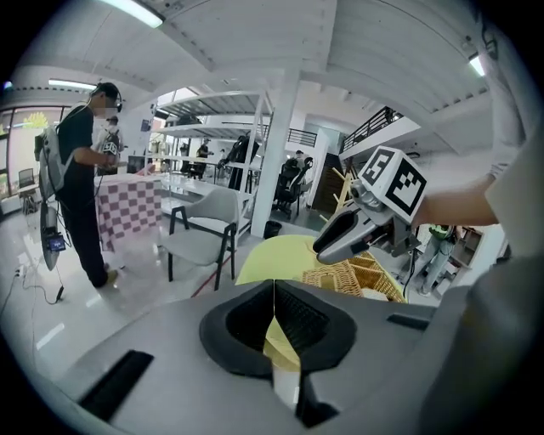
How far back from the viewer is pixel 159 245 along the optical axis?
1.19 m

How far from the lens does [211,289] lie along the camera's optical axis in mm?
966

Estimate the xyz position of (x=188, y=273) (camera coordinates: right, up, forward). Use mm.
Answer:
(-804, -553, 1042)

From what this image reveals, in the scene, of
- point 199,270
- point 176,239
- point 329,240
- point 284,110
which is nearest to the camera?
point 329,240

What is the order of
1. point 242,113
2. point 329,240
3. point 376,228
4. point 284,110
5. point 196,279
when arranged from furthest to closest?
point 242,113
point 284,110
point 196,279
point 329,240
point 376,228

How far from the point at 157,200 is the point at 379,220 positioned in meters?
1.62

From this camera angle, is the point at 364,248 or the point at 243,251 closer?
the point at 364,248

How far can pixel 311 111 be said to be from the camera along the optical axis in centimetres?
569.5

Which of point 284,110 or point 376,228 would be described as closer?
point 376,228

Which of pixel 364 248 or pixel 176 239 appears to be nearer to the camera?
pixel 364 248

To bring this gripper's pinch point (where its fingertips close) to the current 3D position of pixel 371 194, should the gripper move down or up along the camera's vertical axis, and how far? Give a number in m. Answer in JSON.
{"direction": "up", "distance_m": 0.085}

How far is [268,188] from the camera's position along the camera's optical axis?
1796 millimetres

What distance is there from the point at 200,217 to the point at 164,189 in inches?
91.77

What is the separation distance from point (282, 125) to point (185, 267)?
6.740 feet

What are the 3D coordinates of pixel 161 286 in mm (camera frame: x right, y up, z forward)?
(-935, -604, 804)

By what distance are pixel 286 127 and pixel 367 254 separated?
1.76m

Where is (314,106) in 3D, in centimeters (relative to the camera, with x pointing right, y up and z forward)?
(215.4, 564.3, 527.7)

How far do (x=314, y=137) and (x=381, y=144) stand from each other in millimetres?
4556

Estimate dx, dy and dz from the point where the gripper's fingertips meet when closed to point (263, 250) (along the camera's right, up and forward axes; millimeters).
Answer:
(-39, -73, 349)

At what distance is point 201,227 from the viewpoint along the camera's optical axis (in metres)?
1.78

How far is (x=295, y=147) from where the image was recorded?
21.286 ft

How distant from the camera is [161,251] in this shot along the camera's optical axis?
115.1cm

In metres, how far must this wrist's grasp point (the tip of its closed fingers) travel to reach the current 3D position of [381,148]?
0.21

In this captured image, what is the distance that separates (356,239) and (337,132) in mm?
8895

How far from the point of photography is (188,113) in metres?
1.69

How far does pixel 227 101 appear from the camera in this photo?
131.9 centimetres

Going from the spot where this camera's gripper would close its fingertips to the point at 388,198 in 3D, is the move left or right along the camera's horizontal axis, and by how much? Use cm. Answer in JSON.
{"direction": "right", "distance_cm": 12.2}
